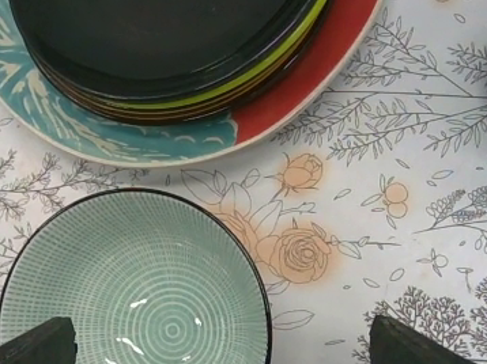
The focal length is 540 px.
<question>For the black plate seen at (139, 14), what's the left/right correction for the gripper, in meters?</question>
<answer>left: 0.036</answer>
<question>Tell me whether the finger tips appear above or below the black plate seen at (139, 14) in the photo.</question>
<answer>below</answer>
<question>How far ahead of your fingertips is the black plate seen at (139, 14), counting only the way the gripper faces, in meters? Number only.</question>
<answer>0.144</answer>
